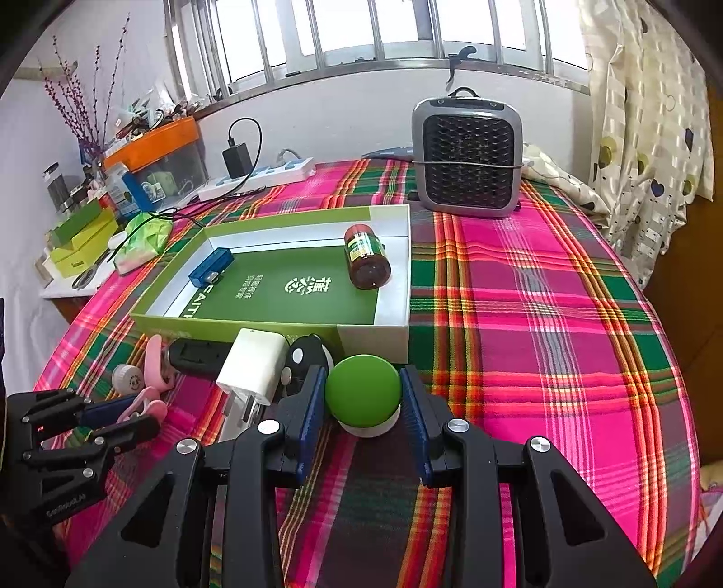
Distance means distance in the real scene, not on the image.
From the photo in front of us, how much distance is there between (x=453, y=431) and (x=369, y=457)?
70mm

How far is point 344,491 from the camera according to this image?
0.116 m

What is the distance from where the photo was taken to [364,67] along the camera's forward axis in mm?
461

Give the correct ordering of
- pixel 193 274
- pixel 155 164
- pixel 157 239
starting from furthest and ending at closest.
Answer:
1. pixel 155 164
2. pixel 157 239
3. pixel 193 274

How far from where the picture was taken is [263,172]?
46.9cm

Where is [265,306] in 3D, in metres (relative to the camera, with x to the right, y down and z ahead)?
(-0.077, 0.003, 0.220)

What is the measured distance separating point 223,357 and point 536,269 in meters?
0.258

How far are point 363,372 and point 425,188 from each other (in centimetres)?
22.9

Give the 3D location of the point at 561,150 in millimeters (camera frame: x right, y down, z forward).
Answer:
(508, -385, 484)

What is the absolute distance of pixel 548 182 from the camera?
0.349 m

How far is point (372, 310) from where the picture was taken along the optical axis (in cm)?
20.1

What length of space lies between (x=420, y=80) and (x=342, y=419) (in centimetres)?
66.8

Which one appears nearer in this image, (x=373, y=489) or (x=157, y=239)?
(x=373, y=489)

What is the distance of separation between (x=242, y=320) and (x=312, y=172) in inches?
14.53

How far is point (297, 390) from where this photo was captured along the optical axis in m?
0.144

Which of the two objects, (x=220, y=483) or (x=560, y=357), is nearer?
(x=220, y=483)

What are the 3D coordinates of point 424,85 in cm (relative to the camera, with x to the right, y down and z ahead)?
(14.7, -48.9, 47.0)

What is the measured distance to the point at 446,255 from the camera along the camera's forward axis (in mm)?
235

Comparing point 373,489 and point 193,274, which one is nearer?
point 373,489

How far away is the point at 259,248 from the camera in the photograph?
0.291 m

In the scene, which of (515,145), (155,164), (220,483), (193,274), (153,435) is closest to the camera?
(220,483)

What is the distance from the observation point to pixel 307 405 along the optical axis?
0.090m

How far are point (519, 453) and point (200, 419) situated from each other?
18.0 cm
